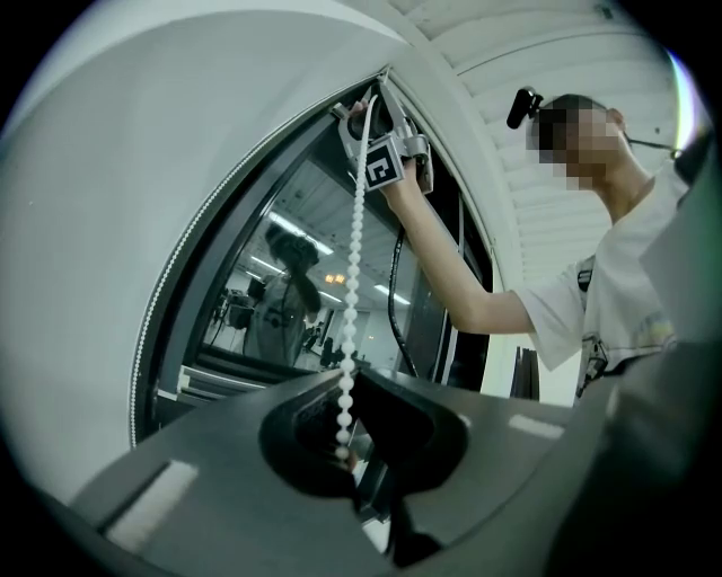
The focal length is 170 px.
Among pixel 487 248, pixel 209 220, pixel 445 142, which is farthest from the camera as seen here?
pixel 487 248

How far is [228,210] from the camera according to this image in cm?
20.2

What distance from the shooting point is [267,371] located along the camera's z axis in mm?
253

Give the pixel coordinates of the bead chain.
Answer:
[355, 260]

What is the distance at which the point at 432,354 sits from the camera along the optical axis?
598mm

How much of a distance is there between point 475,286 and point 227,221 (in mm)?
401

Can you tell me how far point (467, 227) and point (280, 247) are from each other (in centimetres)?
147.9

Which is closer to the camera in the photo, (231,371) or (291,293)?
(231,371)

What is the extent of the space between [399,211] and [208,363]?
0.370 meters

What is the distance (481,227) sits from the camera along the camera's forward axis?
1.186m

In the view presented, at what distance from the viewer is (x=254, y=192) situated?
228 millimetres

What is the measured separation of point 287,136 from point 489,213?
149.2 cm

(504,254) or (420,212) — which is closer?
(420,212)

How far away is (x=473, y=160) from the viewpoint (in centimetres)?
82.2

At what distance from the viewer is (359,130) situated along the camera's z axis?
0.184 meters

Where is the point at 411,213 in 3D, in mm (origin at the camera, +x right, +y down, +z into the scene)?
(77, -109, 238)

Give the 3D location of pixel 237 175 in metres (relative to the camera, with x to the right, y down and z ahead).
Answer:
(-0.189, -0.172, 0.201)

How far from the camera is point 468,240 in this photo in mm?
1356
